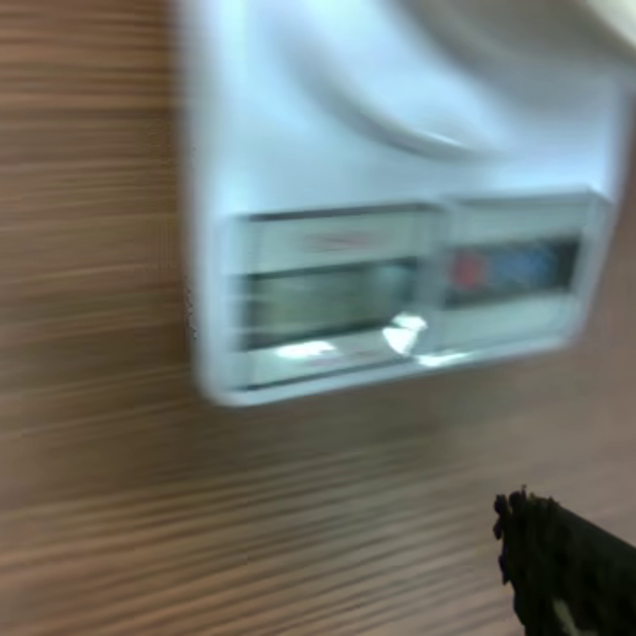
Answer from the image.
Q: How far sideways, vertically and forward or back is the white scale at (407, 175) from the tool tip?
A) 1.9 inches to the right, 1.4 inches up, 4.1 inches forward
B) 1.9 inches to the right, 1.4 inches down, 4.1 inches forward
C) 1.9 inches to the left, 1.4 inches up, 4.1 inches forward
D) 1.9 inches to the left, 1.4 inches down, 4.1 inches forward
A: A
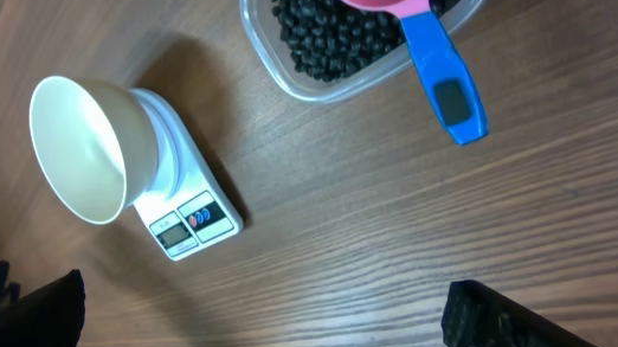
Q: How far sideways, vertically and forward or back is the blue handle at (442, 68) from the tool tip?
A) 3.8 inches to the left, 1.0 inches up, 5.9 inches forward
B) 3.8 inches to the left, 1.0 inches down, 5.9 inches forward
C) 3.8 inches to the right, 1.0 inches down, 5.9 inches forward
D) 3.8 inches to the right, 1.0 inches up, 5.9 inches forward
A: D
